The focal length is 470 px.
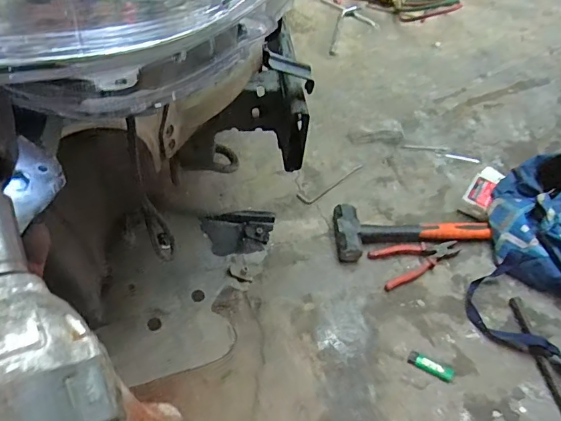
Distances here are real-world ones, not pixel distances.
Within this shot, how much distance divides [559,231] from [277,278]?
623 millimetres

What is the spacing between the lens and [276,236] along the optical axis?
1014 millimetres

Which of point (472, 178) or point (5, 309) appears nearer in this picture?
point (5, 309)

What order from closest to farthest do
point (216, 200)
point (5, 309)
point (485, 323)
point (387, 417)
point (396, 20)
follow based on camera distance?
point (5, 309), point (387, 417), point (485, 323), point (216, 200), point (396, 20)

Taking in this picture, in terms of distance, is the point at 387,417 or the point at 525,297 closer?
the point at 387,417

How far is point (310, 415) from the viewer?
31.44 inches

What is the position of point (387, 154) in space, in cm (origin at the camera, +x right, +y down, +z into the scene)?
(26.4, -14.0, 116.5)

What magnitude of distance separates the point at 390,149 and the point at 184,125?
0.745 m

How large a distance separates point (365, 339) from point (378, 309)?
0.220 feet

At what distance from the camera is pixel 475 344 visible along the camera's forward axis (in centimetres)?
90.7

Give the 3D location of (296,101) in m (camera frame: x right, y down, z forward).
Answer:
(0.023, -0.151, 0.654)

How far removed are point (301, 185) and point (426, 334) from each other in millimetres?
424

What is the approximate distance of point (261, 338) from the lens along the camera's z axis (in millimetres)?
883

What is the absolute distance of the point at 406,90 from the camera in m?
1.445

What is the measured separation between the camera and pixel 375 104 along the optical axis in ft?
4.025

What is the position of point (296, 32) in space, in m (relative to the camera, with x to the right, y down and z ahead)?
(0.051, -0.579, 1.531)

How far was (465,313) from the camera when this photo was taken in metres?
0.939

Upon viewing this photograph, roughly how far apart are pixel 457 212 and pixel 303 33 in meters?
0.808

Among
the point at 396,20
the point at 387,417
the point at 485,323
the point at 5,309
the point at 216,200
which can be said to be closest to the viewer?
the point at 5,309

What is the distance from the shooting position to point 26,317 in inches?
6.73

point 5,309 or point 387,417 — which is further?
point 387,417

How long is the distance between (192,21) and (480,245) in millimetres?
918

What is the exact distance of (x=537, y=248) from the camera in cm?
97.1
